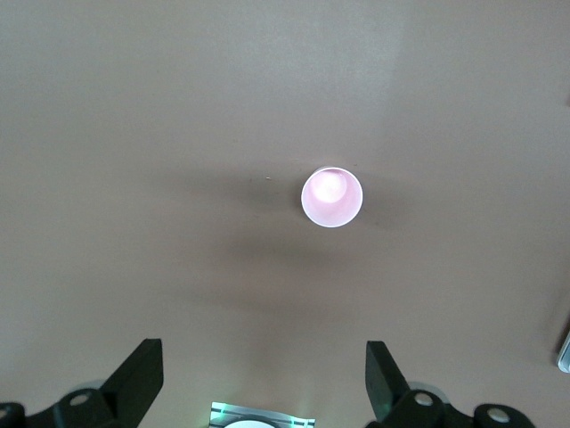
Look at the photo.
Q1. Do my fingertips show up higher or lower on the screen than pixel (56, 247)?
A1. lower

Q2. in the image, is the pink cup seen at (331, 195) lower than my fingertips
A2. no

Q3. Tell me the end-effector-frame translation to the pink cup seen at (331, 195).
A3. right 75 mm, up 64 mm and forward 356 mm

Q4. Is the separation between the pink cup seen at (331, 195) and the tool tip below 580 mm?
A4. yes

